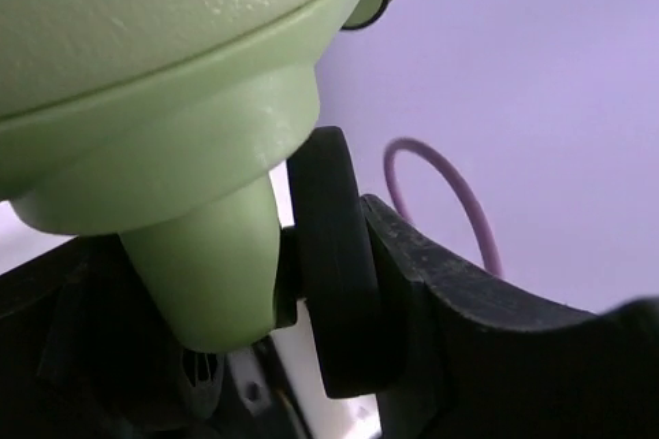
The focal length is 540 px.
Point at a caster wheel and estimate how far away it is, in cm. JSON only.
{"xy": [335, 257], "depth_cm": 10.2}
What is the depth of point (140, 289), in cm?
10.2
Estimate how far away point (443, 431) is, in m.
0.073
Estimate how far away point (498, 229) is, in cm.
71.7
